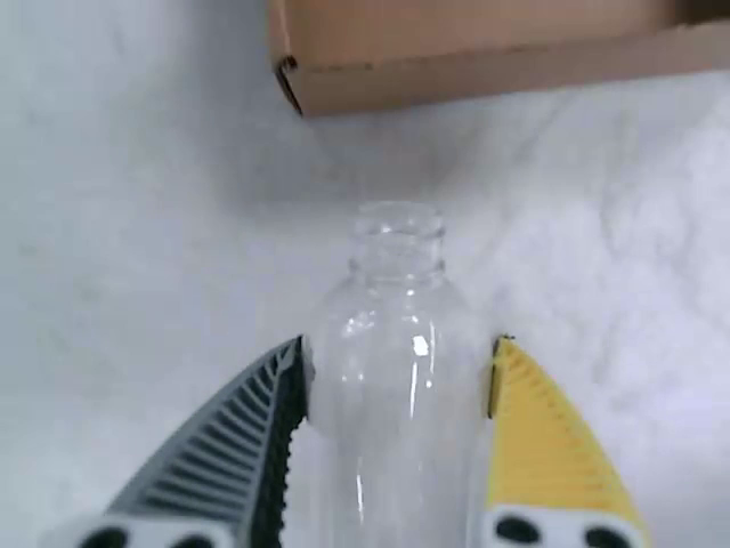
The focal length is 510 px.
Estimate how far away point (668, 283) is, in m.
0.177
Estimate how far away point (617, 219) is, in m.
0.175
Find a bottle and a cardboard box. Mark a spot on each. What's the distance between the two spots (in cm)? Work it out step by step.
Bottle: at (399, 425), depth ≈ 11.8 cm
Cardboard box: at (680, 34), depth ≈ 13.6 cm
Gap across the image ≈ 12.4 cm
Depth gap = 13.6 − 11.8 = 1.8 cm
Total distance = √(gap across the image² + depth gap²) = √(12.4² + 1.8²) = 12.5 cm
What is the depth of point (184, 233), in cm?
17.8
